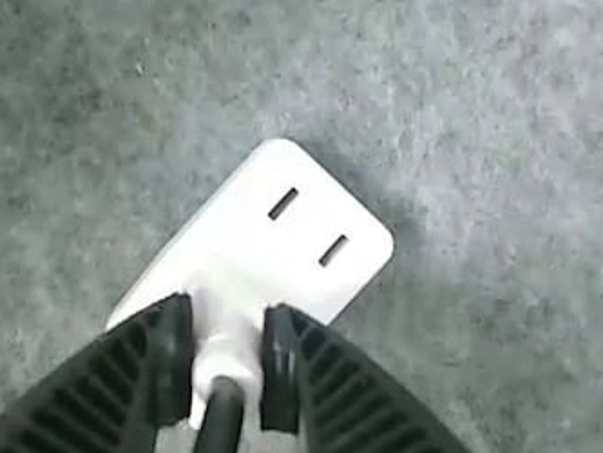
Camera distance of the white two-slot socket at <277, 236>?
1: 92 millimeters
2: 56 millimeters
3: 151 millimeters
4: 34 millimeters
3: 151 millimeters
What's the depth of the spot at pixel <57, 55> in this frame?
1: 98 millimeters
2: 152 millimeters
2: 152 millimeters
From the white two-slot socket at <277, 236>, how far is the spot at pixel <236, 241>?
8 millimeters
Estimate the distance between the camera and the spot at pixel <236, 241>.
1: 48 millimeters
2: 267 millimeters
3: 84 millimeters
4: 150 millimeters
4: 150 millimeters
